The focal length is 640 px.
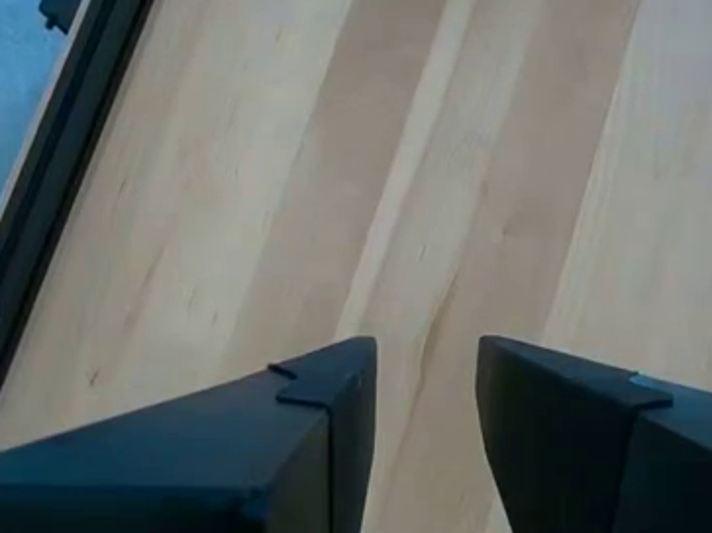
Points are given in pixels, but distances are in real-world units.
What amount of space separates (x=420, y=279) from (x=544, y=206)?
0.070 meters

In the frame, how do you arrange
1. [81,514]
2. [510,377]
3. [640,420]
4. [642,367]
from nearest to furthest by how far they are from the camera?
[81,514] < [640,420] < [510,377] < [642,367]

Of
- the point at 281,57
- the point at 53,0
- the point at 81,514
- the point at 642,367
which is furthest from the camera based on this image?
the point at 53,0

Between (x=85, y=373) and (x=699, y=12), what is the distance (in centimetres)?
35.8

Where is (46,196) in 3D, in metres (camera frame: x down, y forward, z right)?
(-0.034, 0.314, -0.152)

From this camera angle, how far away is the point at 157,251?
31.8 centimetres

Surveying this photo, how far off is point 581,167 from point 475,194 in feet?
0.178

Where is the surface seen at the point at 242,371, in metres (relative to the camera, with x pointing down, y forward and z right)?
(0.050, 0.307, -0.054)

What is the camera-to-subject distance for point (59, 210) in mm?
319

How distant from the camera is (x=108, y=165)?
1.071 feet

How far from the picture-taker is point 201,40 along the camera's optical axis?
334mm

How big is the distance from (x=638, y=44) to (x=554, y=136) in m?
0.067

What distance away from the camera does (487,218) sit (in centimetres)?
31.0

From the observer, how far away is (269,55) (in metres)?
0.330

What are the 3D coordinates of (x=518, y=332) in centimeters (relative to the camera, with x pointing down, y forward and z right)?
(3.1, 30.0, 7.7)

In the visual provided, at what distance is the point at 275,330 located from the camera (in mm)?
308

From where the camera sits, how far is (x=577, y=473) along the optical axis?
0.070 meters

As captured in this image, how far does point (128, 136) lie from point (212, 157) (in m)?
0.046

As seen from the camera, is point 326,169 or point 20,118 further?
point 20,118

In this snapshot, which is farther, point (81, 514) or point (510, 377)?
point (510, 377)

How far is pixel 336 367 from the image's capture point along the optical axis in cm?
8.7

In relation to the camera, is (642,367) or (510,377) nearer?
(510,377)

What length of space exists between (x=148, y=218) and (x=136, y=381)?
0.080 meters
